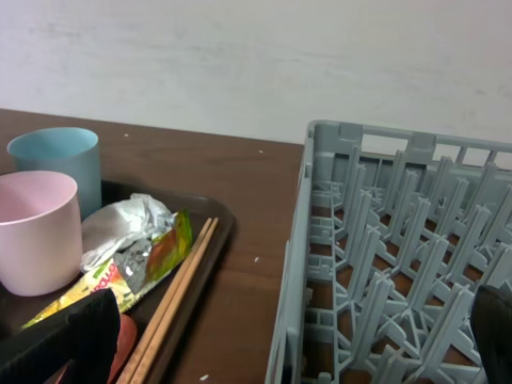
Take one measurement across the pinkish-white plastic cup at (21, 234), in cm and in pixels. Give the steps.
Real span ≈ 10.0 cm
Opposite edges: (14, 172), (28, 295)
Span in pixels = √((28 - 14)² + (295 - 172)²) = 124 px
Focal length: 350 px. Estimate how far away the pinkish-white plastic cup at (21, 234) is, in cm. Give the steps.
Depth = focal length × real span / span in pixels = 350 × 10.0 / 124 = 28.2 cm
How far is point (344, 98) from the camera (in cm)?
57.1
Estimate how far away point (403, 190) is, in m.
0.402
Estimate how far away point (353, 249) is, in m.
0.346
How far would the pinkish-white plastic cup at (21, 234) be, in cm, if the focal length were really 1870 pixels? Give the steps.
Depth = focal length × real span / span in pixels = 1870 × 10.0 / 124 = 150.8 cm
